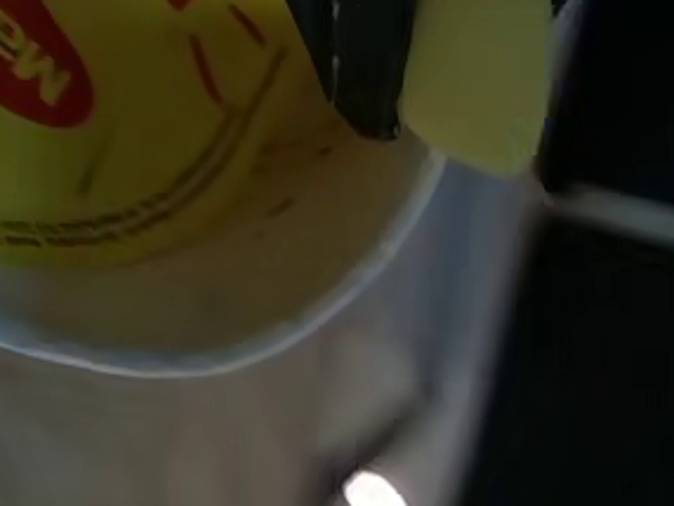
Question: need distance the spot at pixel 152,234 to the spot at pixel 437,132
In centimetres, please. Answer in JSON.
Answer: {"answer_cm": 5.2}

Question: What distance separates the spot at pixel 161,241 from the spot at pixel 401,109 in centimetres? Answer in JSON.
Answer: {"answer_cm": 4.9}

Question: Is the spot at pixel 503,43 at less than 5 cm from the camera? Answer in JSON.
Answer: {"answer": false}

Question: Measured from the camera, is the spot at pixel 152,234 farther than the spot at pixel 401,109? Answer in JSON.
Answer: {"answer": true}

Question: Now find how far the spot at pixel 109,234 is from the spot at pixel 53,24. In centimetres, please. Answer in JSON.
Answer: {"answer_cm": 3.3}

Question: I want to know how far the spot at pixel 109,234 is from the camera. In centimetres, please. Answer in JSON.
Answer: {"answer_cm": 12.3}

